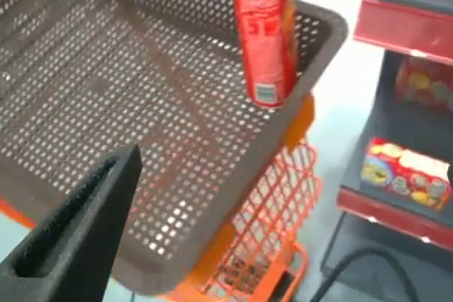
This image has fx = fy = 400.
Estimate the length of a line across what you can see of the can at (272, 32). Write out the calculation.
True size ~ 5.3 cm
Opposite edges: (239, 34), (294, 31)
Size in the image = sqrt((294 - 239)**2 + (34 - 31)**2) = 55 px
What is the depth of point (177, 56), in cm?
53.1
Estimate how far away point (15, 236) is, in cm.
132.2
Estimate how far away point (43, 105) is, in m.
0.511
